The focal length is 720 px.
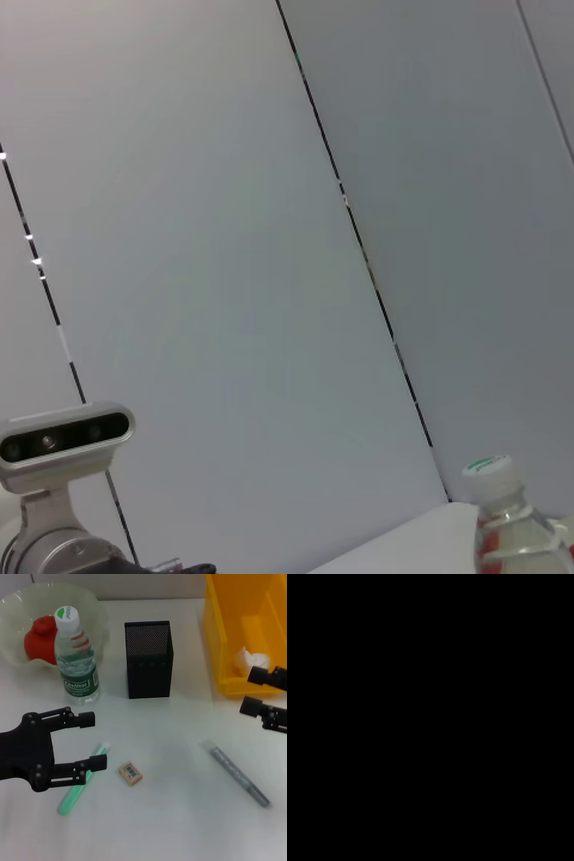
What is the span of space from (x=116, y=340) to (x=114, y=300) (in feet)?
0.16

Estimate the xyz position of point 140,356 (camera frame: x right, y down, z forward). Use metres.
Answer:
(-0.179, 0.084, 0.901)

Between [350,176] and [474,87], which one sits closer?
[474,87]

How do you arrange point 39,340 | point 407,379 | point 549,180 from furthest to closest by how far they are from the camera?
1. point 407,379
2. point 39,340
3. point 549,180

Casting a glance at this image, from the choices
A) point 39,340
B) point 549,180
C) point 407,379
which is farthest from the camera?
point 407,379

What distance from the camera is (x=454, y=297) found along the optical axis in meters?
0.84

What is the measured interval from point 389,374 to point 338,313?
0.358 ft

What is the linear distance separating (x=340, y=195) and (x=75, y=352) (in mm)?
399

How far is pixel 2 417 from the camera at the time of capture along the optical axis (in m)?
0.85

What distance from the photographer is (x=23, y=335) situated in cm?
86.9

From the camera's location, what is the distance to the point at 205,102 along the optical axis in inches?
37.86

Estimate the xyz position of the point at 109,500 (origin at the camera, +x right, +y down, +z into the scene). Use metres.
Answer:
(-0.209, 0.252, 0.875)

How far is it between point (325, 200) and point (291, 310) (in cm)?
15.9

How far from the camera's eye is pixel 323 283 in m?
0.97

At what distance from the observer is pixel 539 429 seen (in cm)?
76.9

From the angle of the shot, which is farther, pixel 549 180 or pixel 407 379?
pixel 407 379

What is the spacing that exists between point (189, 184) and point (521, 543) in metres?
0.66

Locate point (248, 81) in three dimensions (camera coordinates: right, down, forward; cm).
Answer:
(-5.0, -27.6, 98.1)

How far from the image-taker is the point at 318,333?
96.2cm

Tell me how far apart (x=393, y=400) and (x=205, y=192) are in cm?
37.4

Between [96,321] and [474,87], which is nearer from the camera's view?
[474,87]

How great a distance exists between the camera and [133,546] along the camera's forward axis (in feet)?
2.87

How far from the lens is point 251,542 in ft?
2.98
